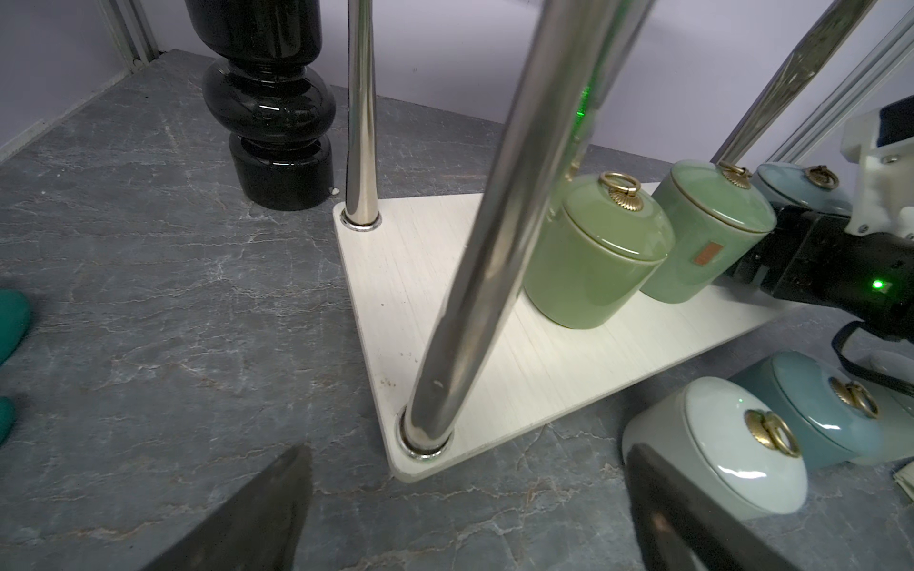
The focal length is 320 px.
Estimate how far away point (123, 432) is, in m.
0.189
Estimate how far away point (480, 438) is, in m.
0.171
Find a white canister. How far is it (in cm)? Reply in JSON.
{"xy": [712, 429], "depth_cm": 18.7}
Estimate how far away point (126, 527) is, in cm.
16.5
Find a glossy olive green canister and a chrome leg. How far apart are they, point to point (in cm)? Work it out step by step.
Glossy olive green canister: at (719, 211), depth ≈ 22.0 cm
Chrome leg: at (480, 292), depth ≈ 7.3 cm
Gap across the image ≈ 17.9 cm
Depth gap = 22.0 - 7.3 = 14.7 cm
Straight-line distance = sqrt(gap across the image^2 + depth gap^2) = sqrt(17.9^2 + 14.7^2) = 23.2 cm
